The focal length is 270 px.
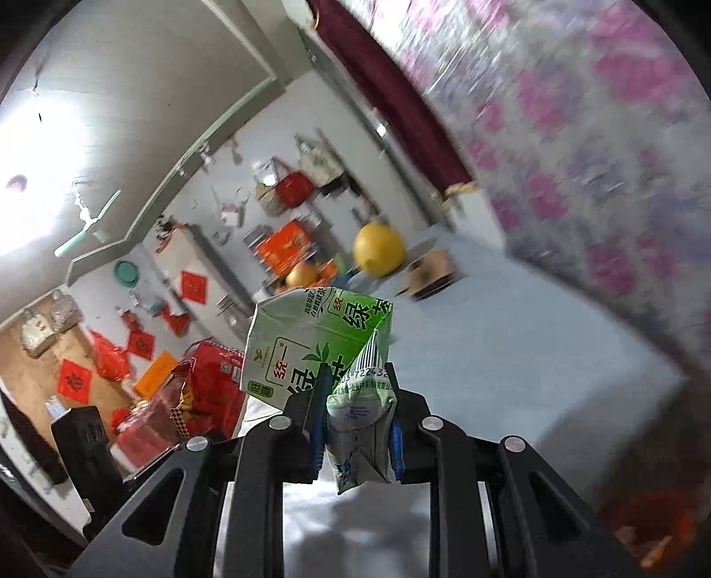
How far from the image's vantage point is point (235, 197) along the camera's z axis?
2.424 m

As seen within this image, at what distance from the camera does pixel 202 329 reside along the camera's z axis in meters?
2.888

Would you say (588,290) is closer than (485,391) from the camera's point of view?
No

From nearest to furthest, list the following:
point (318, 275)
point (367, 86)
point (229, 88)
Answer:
point (318, 275), point (367, 86), point (229, 88)

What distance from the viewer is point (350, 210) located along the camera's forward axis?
2496 millimetres

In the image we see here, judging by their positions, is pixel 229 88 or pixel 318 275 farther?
pixel 229 88

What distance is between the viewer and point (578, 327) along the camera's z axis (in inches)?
7.67

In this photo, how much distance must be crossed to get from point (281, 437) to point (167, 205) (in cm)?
329.8

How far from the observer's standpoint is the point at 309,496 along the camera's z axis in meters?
0.240

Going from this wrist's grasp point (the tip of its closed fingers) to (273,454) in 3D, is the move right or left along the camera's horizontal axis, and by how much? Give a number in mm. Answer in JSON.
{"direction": "left", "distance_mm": 23}

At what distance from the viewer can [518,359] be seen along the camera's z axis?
228mm

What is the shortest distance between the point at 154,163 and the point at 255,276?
61.97 inches

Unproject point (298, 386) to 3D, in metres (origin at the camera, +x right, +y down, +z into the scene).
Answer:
(-0.028, 0.040, 0.126)

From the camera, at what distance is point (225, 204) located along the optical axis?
2446 millimetres

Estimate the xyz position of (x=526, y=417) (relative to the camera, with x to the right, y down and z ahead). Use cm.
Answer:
(13.4, 9.1, 17.3)

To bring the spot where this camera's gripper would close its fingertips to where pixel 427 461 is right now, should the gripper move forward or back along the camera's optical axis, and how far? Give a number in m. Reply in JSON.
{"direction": "back", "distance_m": 0.066}

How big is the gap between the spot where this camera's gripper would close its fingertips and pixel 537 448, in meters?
0.145

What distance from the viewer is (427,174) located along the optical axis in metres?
1.041

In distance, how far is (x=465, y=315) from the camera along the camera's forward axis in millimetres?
347

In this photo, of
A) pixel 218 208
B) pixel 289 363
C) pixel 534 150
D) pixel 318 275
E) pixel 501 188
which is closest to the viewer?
pixel 289 363

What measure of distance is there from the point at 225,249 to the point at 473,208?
2503mm

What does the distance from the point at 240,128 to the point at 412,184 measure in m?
1.783

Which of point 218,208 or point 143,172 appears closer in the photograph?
point 143,172

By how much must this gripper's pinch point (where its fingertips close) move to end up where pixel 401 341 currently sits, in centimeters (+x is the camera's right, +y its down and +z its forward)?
(6.4, 2.0, 26.7)

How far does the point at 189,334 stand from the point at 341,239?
7.109 ft

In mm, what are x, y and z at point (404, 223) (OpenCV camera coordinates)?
(429, -725, 2413)

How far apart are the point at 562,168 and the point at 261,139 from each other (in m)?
2.661
